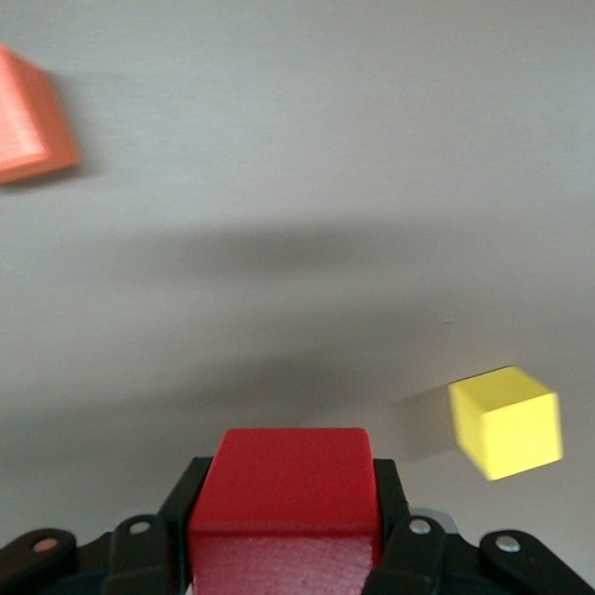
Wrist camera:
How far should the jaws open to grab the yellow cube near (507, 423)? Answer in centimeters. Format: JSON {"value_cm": 7.5}
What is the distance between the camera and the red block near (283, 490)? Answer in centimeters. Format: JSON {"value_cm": 13.7}
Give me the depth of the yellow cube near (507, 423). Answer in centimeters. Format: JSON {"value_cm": 30.2}
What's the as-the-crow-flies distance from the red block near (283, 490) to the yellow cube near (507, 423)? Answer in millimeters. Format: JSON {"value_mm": 210}
